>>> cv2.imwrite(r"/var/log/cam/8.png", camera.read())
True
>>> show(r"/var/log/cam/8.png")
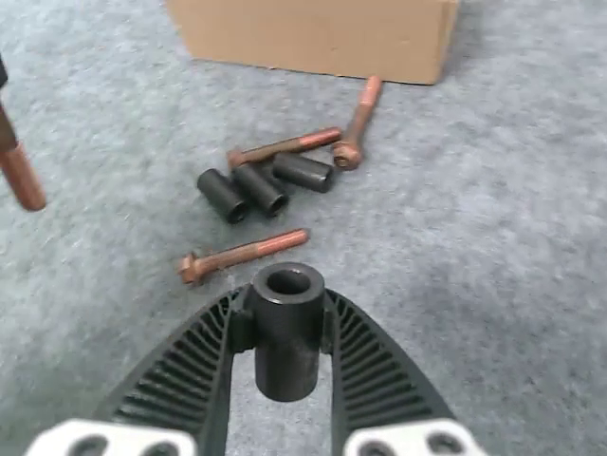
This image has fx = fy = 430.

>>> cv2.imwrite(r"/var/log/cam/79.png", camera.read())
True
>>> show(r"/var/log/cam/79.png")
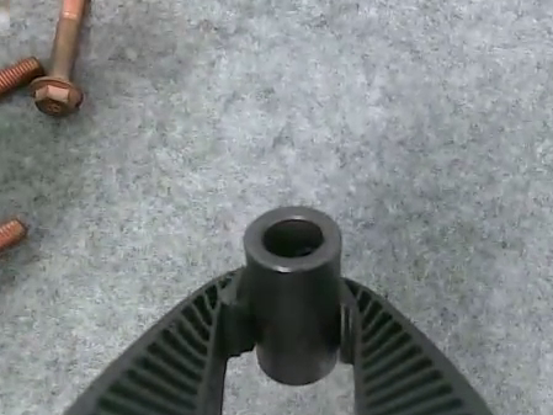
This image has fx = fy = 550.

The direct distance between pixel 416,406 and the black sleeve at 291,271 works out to 3.4 cm.
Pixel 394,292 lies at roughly 22.9 cm from the camera.
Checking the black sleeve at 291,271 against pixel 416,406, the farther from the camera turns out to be the black sleeve at 291,271.
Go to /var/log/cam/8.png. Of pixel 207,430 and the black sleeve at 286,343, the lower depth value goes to pixel 207,430.
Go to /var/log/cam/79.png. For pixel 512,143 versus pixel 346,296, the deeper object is pixel 512,143.
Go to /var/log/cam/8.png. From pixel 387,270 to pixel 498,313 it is 6.1 cm.
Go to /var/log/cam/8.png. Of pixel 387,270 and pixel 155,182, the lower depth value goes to pixel 387,270.
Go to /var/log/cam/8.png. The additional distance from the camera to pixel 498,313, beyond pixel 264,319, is 10.8 cm.
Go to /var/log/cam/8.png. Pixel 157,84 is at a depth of 32.8 cm.
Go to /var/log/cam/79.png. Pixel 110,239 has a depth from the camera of 23.9 cm.
